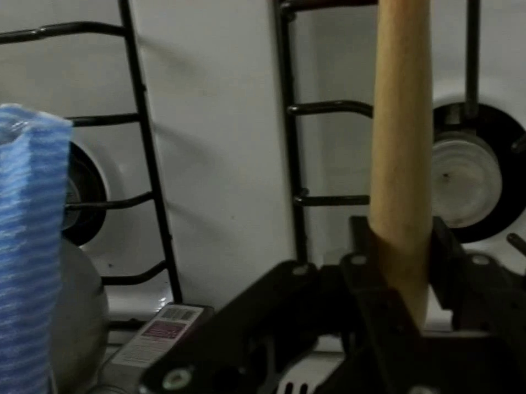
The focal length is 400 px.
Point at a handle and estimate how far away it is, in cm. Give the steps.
Position in the image: (402, 121)
Edge pixels: (371, 164), (430, 165)
Apparent span = √((430 - 371)² + (165 - 164)²) = 59 px
Real span ≈ 2.2 cm
Distance = focal length · real span / apparent span = 400 · 2.2 / 59 = 14.9 cm
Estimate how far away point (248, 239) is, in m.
0.301
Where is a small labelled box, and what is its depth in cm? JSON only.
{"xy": [157, 335], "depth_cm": 27.8}
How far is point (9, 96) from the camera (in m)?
0.331
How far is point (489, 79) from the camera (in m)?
0.267
